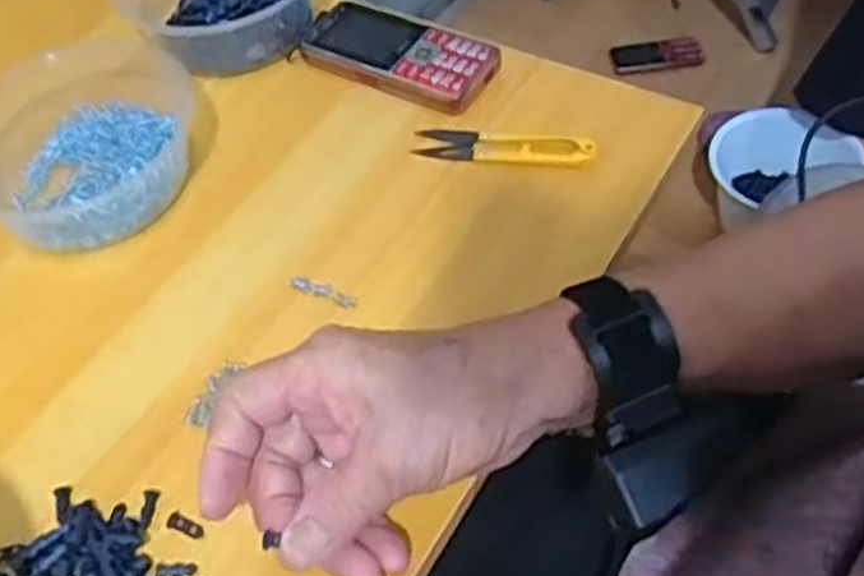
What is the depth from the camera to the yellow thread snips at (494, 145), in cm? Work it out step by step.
Opposite edges: (420, 144), (596, 154)
Real size across the view ≈ 10.5 cm
Size in pixels = √((596 − 420)² + (154 − 144)²) = 176 px
Focal length ≈ 930 px
Distance from the camera = focal length × real size ÷ size in pixels = 930 × 10.5 ÷ 176 = 55.5 cm
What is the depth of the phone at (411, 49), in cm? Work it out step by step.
Opposite edges: (310, 25), (486, 84)
Real size across the view ≈ 12.2 cm
Size in pixels = √((486 − 310)² + (84 − 25)²) = 186 px
Distance from the camera = focal length × real size ÷ size in pixels = 930 × 12.2 ÷ 186 = 61.0 cm
